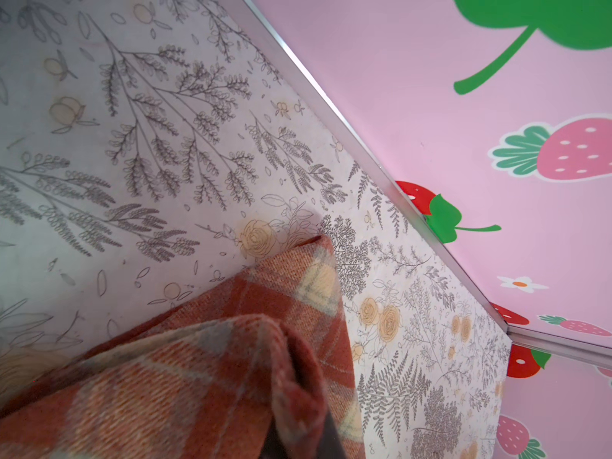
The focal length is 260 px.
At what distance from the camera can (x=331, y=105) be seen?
0.24m

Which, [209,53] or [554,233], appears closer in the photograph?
[209,53]

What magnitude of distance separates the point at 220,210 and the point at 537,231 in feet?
1.16

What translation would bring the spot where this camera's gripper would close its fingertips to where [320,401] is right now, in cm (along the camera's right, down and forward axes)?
(0.7, -0.6, -1.6)

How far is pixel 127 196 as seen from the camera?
14.2 cm

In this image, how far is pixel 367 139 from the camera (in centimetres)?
28.2

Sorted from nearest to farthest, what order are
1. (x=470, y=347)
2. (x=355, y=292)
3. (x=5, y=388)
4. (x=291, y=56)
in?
1. (x=5, y=388)
2. (x=291, y=56)
3. (x=355, y=292)
4. (x=470, y=347)

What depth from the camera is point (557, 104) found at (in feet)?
0.61

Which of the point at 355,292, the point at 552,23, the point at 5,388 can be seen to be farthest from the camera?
the point at 355,292

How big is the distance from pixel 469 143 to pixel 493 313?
0.45 m

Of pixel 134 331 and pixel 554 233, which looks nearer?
pixel 134 331

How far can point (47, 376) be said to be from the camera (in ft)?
0.39

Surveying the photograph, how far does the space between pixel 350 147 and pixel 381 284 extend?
0.14 meters

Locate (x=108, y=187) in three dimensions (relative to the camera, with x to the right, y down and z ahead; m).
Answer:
(-0.106, -0.021, 0.137)

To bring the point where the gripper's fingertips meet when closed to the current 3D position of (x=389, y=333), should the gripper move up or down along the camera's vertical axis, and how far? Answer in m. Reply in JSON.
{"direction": "down", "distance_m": 0.057}

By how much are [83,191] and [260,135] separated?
4.38 inches

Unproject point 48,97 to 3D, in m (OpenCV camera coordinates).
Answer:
(-0.124, -0.059, 0.124)

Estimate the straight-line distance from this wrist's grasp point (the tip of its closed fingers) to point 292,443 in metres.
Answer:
0.03

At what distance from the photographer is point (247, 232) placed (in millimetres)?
185

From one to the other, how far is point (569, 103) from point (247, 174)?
22.9 cm

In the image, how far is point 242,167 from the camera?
0.18 metres

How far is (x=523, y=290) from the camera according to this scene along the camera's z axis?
17.07 inches

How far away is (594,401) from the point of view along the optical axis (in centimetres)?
49.1

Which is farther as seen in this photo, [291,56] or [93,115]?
[291,56]

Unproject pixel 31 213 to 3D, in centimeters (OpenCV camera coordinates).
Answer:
(-13.0, -0.7, 11.9)

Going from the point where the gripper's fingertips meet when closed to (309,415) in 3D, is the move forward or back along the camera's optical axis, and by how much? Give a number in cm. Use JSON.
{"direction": "back", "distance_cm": 2.2}

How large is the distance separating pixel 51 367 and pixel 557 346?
0.81 metres
